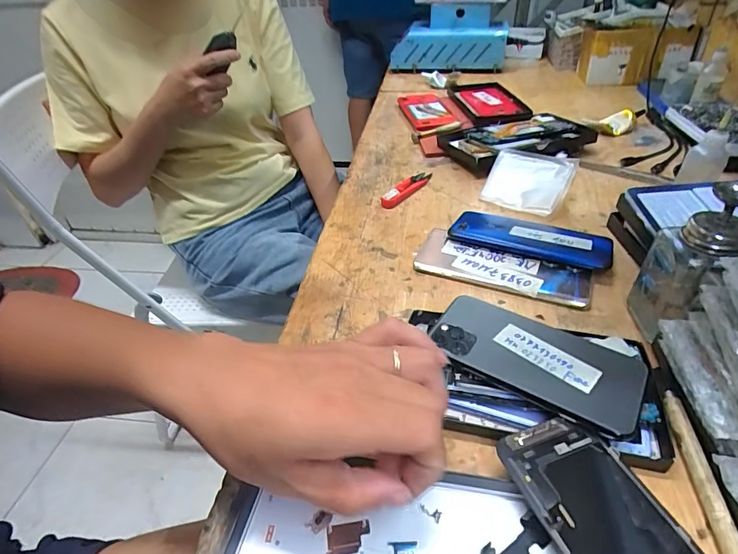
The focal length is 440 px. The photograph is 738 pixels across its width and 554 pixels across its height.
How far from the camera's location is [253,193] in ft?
2.505

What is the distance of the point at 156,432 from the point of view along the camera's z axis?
103.3cm

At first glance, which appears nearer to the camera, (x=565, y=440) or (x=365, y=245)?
(x=565, y=440)

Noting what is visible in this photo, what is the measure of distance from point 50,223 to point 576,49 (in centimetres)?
92.2

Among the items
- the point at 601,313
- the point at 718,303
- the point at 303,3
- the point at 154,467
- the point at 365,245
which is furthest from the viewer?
the point at 303,3

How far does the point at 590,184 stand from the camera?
0.544 metres

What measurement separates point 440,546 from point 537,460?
0.073 meters

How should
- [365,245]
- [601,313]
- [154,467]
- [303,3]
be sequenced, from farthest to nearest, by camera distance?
1. [303,3]
2. [154,467]
3. [365,245]
4. [601,313]

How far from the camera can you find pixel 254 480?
21.9cm

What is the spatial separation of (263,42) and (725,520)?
0.813 meters

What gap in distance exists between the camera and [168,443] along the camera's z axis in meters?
1.032

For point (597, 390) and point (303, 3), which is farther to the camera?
point (303, 3)

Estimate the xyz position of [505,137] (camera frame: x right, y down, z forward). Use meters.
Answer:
(0.184, -0.187, 0.588)

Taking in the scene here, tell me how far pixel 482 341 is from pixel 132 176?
664 millimetres

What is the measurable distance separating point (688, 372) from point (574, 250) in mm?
161

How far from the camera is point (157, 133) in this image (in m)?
0.674

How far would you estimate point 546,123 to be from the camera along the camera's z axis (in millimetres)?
616

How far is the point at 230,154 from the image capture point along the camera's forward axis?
2.389 ft

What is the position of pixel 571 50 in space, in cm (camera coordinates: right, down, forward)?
(37.7, -42.2, 81.7)

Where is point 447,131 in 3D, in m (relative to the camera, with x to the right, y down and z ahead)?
(0.119, -0.220, 0.663)

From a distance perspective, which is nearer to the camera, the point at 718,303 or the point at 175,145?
the point at 718,303

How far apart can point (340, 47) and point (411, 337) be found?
1.498m

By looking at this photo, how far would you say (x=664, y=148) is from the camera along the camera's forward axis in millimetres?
580
